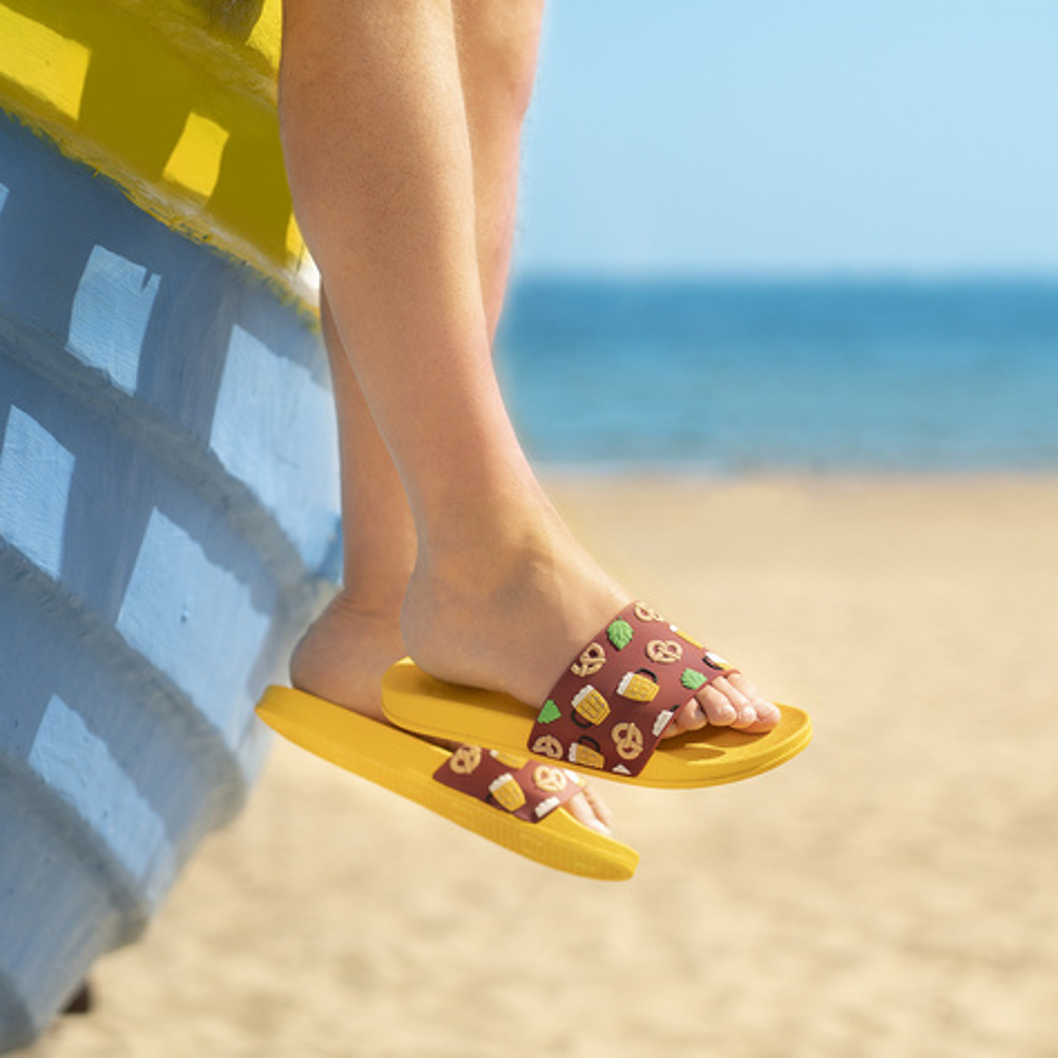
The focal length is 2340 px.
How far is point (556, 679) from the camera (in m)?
1.394
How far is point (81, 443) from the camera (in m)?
1.486
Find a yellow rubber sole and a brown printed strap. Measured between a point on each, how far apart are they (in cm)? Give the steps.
Yellow rubber sole: at (516, 726), depth: about 140.0 cm
Brown printed strap: at (623, 693), depth: about 138.6 cm
Gap in the image plane: about 6.7 cm
Depth gap = 140.0 - 138.6 = 1.4 cm
Distance = sqrt(gap in the image plane^2 + depth gap^2) = sqrt(6.7^2 + 1.4^2) = 6.8 cm
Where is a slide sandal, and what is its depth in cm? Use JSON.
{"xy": [606, 710], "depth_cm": 137.9}
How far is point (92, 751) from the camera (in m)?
1.595
